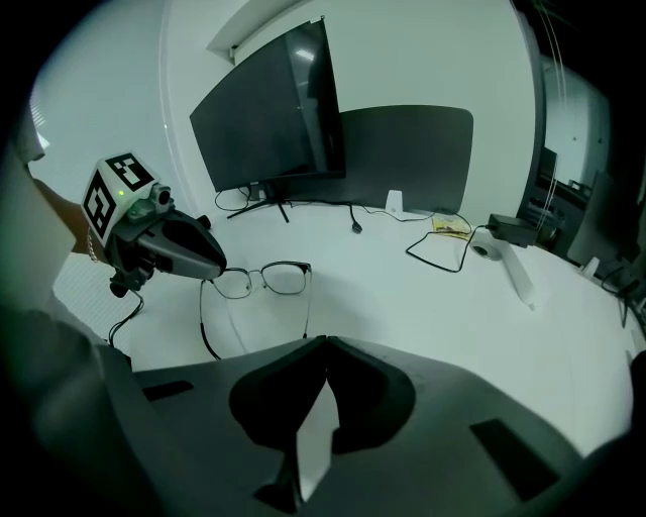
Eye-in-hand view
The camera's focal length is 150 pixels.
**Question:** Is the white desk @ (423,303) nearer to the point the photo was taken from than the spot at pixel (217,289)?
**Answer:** Yes.

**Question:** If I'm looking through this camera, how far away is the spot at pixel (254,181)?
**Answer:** 43.9 cm.

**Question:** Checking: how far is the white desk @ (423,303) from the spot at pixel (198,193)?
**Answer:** 107.6 cm.

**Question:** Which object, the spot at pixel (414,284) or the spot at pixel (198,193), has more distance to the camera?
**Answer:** The spot at pixel (198,193).

